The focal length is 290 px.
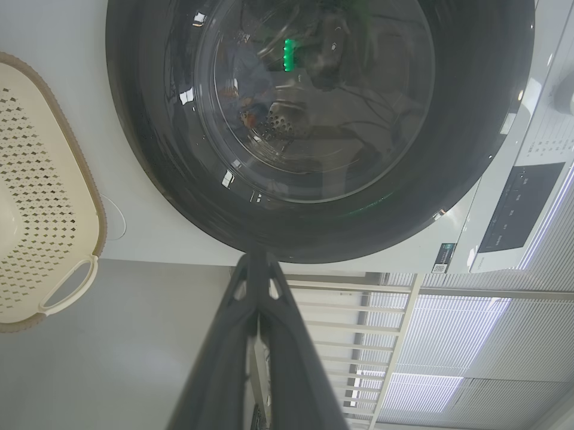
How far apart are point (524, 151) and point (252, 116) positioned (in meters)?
0.35

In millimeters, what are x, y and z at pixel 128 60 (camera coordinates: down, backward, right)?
(-175, -310, -179)

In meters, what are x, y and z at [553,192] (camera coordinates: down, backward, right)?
(-0.031, -0.408, 0.362)

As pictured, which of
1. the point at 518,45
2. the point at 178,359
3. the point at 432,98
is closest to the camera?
the point at 518,45

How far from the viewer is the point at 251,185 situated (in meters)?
0.42

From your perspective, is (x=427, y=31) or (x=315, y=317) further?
(x=315, y=317)

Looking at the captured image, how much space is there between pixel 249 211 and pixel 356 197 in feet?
0.49

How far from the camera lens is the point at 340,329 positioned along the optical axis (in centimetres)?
186.4

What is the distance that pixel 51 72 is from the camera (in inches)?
13.96

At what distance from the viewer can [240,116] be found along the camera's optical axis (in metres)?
0.41

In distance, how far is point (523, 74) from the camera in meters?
0.27

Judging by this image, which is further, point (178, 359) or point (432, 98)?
point (178, 359)

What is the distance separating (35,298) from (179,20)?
1.235 ft

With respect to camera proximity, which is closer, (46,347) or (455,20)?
(455,20)

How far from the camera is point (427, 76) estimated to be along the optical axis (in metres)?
0.33

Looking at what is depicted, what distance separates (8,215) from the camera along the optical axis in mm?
402

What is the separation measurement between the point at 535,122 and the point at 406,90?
15.4 cm

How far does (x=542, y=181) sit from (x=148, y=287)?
86.7cm

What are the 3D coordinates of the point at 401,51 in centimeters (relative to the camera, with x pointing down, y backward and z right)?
(-18.5, -33.2, 13.0)

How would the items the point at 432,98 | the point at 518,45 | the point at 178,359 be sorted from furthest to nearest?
the point at 178,359
the point at 432,98
the point at 518,45

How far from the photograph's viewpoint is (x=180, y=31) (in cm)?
31.2

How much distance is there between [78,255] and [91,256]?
19 mm

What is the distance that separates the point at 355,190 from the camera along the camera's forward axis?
40.5 cm
